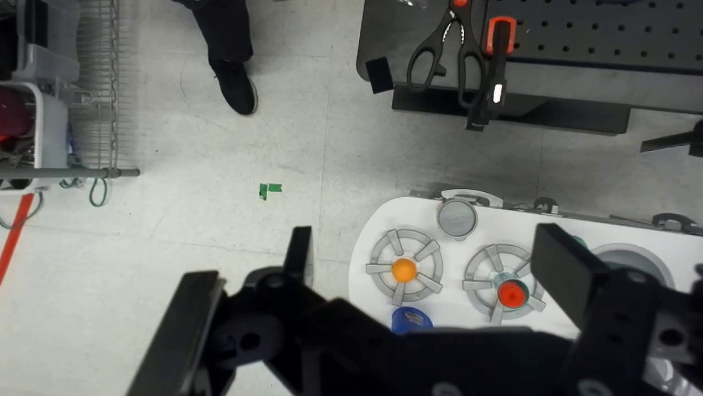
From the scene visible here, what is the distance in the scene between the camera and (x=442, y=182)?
120.6 cm

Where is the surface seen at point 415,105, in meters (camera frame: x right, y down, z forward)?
(0.189, -0.272, 1.187)

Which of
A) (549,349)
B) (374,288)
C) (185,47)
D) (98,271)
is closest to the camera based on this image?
(549,349)

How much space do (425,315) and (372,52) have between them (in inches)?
18.44

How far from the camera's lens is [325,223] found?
127.3 cm

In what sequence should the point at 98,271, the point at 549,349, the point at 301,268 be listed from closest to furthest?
the point at 549,349, the point at 301,268, the point at 98,271

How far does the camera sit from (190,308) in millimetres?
101

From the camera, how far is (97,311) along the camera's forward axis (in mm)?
1429

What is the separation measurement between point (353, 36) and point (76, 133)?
0.957 m

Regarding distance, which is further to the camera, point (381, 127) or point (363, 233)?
point (381, 127)

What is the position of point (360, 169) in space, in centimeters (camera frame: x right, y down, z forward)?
(2.6, -8.7, 124.7)

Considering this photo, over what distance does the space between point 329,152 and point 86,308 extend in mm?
1036

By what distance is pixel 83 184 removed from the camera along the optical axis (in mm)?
1418

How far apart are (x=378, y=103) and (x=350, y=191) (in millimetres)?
283

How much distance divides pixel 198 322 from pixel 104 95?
1.488 meters

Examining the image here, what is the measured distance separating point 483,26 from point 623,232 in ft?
1.506

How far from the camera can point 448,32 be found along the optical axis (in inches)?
19.15

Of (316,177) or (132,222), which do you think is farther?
(132,222)

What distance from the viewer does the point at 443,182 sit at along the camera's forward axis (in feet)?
3.955

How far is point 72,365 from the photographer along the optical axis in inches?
57.38

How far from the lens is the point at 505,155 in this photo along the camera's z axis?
1.171m

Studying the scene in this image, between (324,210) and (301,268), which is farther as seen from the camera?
(324,210)

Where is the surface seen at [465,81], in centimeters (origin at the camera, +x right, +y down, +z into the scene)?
(13.6, -13.9, 48.2)
